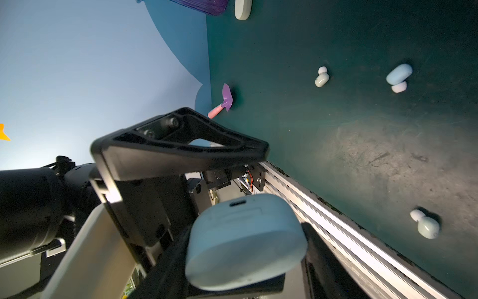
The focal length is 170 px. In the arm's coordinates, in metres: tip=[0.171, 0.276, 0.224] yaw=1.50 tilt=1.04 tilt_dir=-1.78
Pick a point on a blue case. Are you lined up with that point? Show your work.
Blue case: at (248, 227)
Spot straight below the gripper: (401, 154)
Offset right in the picture ≈ 0.013 m (measured parallel to the ground, though from here the point appears left of the landing spot)
Offset up in the picture ≈ 0.023 m (measured parallel to the ground, though from here the point appears below the landing spot)
Picture right, in the arm's axes = (cos(yaw), sin(yaw)) = (cos(1.50), sin(1.50)) = (0.071, 0.997)
Picture up, in the arm's axes = (-sin(yaw), cos(yaw)) = (-0.997, 0.071)
Move = offset right · picture right + offset up · picture up = 0.013 · (0.071, 0.997) + 0.023 · (-0.997, 0.071) = (-0.022, 0.015) m
Target = tip + move = (0.171, 0.276) + (-0.022, 0.015) = (0.149, 0.291) m
Distance to move = √((-0.022)² + 0.015²) = 0.027 m
Lined up (within 0.02 m)? 0.027 ≥ 0.02, so no
